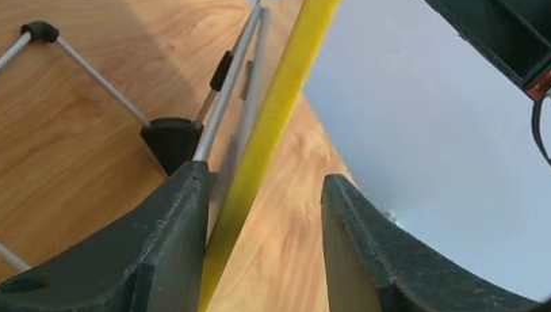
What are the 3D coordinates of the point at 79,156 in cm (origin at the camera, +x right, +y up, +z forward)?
(-11.7, 0.0, 34.7)

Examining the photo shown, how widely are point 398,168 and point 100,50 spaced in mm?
545

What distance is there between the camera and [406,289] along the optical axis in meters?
0.075

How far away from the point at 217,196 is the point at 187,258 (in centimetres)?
3.4

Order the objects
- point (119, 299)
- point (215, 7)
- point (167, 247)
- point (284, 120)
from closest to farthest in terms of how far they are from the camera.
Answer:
1. point (119, 299)
2. point (167, 247)
3. point (284, 120)
4. point (215, 7)

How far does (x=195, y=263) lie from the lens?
12.2 cm

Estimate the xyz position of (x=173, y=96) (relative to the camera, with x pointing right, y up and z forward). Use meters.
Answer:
(-0.083, 0.048, 0.473)

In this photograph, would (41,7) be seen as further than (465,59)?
No

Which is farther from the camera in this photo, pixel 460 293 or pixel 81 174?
pixel 81 174

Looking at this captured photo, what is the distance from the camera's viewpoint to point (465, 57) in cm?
77.0

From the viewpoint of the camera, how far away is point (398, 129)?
0.829 m

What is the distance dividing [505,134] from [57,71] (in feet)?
2.064

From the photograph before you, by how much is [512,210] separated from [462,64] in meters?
0.226

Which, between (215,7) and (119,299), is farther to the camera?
(215,7)

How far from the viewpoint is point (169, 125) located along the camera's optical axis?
41.0 cm

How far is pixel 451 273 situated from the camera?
0.277ft

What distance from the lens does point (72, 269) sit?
81 millimetres

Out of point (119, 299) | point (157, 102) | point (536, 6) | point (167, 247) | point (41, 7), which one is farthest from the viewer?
point (157, 102)

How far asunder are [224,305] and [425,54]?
49.8 cm

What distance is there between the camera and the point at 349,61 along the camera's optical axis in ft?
2.647

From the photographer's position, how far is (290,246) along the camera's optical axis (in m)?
0.545

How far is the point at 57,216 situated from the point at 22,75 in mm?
85

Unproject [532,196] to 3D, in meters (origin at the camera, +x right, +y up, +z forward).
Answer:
(0.357, -0.055, 0.823)
